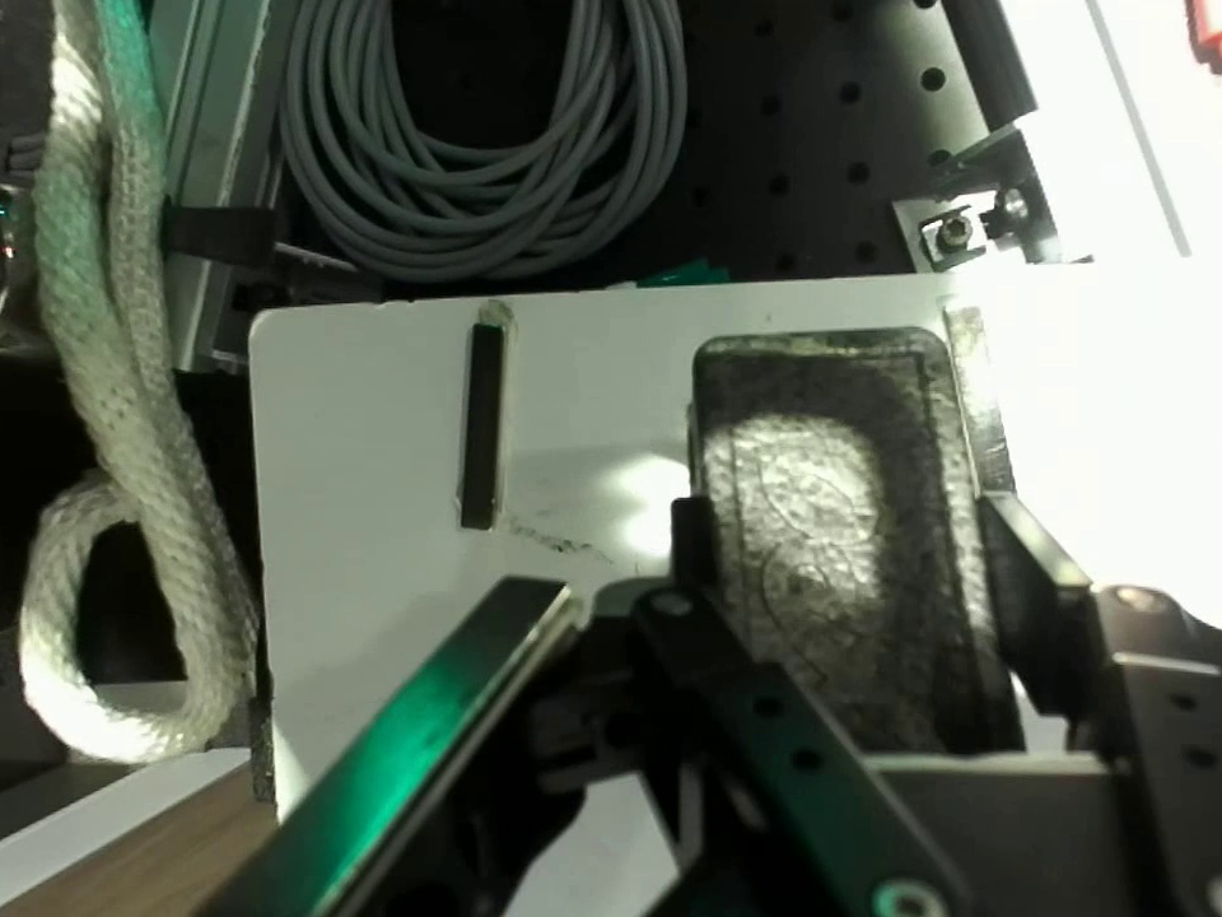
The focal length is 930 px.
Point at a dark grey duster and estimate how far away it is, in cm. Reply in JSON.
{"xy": [842, 529], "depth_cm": 15.2}
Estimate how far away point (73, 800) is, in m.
1.16
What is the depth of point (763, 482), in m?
0.16
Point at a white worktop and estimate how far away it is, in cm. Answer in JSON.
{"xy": [379, 434], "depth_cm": 27.3}
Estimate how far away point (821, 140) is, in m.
0.29
